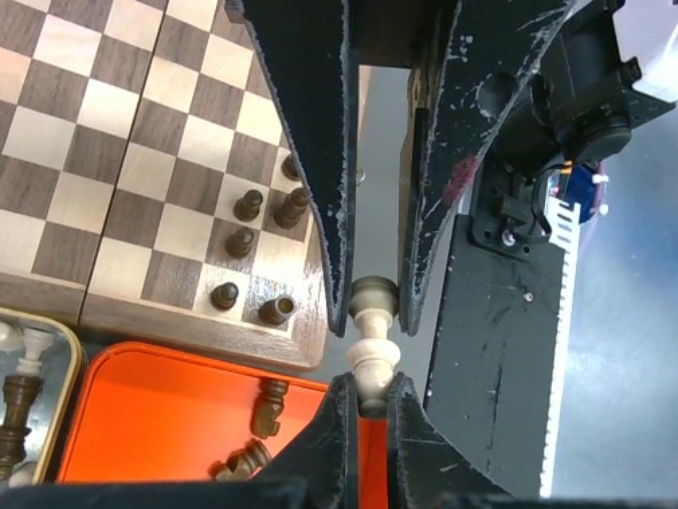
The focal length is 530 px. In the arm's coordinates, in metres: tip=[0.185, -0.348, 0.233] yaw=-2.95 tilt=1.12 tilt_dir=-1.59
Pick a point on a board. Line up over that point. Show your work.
Board: pixel (108, 126)
Where the gripper would land: (255, 413)
Offset right in the image ≈ -0.099 m
Offset up in the image ≈ 0.166 m
Image right, in the arm's axes = (cos(yaw), sin(yaw)) = (cos(-2.95), sin(-2.95)) = (-0.982, -0.190)
Image up, in the arm's axes = (-sin(yaw), cos(yaw)) = (0.190, -0.982)
Move = offset right · image right + offset up · image up = -0.099 · (-0.982, -0.190) + 0.166 · (0.190, -0.982) = (0.129, -0.144) m
Goal = tip + move = (0.185, -0.348) + (0.129, -0.144) = (0.314, -0.492) m
Distance to move = √(0.129² + (-0.144)²) = 0.193 m
Already lined up (within 0.02 m)? 0.193 ≥ 0.02, so no
